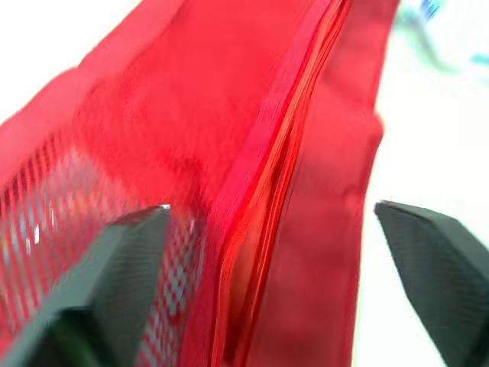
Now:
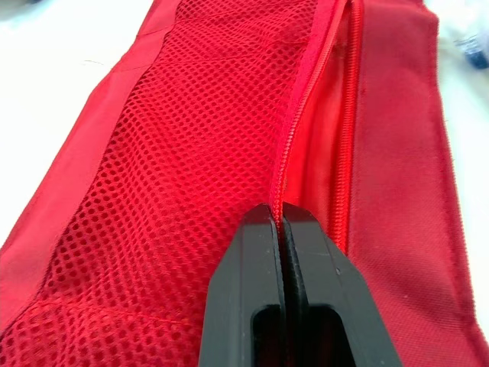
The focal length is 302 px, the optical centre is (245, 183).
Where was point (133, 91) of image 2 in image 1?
out of view
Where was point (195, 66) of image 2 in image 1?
out of view
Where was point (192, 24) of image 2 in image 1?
out of view
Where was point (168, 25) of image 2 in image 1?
out of view
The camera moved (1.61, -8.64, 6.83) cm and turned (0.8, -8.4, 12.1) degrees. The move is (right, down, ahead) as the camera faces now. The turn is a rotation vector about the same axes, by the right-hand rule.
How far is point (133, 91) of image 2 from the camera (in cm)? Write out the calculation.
Match in image 1: out of view, so can't triangulate
Estimated depth ≈ 15.5 cm
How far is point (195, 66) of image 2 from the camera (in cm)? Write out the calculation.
Match in image 1: out of view, so can't triangulate
Estimated depth ≈ 15.4 cm
